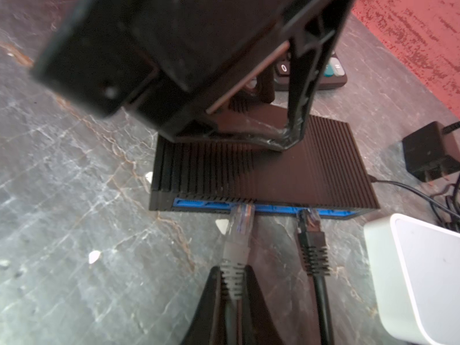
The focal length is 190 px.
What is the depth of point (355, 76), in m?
0.269
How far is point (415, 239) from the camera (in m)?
0.131
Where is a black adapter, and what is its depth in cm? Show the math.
Location: (433, 158)
Opposite edges: (421, 128), (439, 177)
Apparent span = sqrt((439 - 421)**2 + (177 - 128)**2) = 52 px
Actual span ~ 5.3 cm
Depth = focal length * actual span / apparent span = 190 * 5.3 / 52 = 19.4 cm
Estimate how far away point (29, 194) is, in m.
0.088
